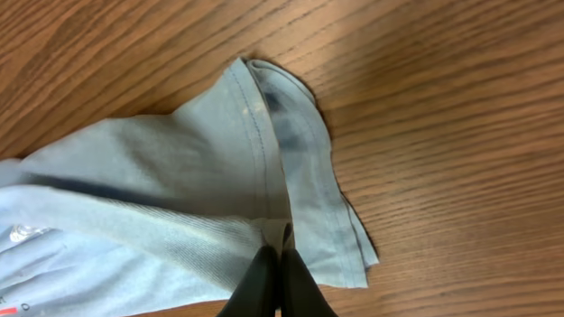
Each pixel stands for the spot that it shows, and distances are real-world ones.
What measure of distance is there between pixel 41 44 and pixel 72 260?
0.195 metres

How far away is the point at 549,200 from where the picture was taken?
0.184 metres

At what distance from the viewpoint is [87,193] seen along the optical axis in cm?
23.0

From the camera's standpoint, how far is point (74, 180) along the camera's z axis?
230 millimetres

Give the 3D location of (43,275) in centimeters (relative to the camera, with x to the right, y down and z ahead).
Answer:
(-24.7, 12.1, 29.7)

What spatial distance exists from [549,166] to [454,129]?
0.059 m

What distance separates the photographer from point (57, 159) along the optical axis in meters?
0.229

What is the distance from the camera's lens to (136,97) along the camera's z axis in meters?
0.210

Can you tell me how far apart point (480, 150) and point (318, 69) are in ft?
0.362

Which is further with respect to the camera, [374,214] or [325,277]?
[325,277]

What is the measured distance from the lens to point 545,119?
166 mm

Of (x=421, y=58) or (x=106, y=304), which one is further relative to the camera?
(x=106, y=304)

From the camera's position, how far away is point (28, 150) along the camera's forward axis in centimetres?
25.3

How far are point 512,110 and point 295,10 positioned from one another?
0.136 m

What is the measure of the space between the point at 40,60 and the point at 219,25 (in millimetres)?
147

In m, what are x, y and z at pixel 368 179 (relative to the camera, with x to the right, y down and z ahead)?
(0.059, 0.014, 0.202)

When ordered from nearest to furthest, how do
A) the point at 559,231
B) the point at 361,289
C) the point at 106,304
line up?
the point at 559,231
the point at 361,289
the point at 106,304

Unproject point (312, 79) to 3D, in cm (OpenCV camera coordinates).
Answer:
(1.9, -4.9, 18.1)

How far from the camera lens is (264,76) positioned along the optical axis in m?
0.182

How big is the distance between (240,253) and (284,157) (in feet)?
0.226

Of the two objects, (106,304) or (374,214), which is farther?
(106,304)

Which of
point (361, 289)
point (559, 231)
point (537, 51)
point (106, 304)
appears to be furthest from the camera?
point (106, 304)

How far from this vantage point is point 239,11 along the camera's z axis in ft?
0.566
